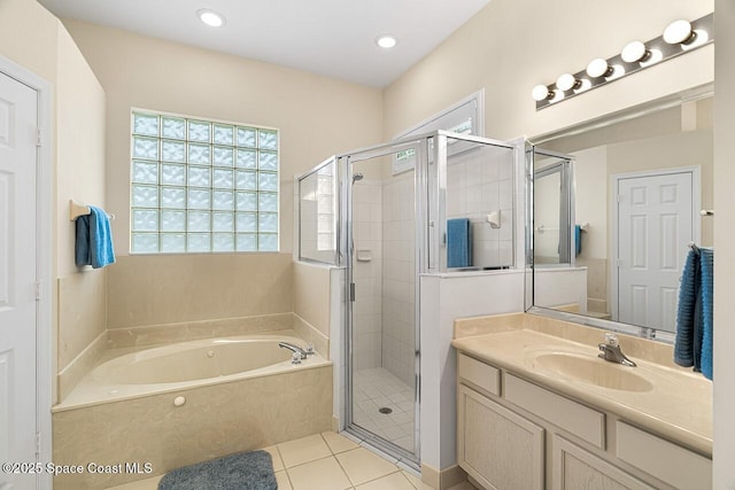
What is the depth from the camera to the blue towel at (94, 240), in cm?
202.7
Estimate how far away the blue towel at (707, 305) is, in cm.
90.3
